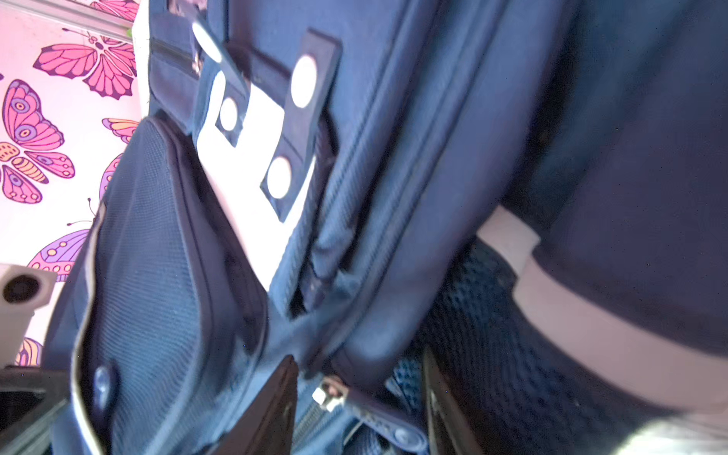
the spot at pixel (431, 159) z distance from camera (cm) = 6
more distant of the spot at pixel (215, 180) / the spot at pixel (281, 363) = spot at pixel (215, 180)
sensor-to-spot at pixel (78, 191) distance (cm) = 54
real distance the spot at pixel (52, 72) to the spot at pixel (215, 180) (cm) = 72
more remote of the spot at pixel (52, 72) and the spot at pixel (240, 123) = spot at pixel (52, 72)
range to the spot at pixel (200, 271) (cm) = 12
